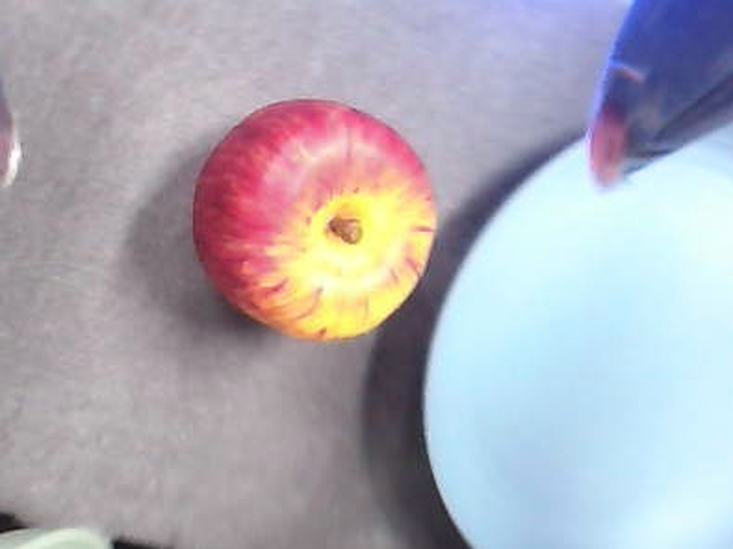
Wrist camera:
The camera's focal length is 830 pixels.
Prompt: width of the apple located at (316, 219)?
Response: I'd estimate 6.9 cm.

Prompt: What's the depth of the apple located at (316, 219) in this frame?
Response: The depth is 22.6 cm.

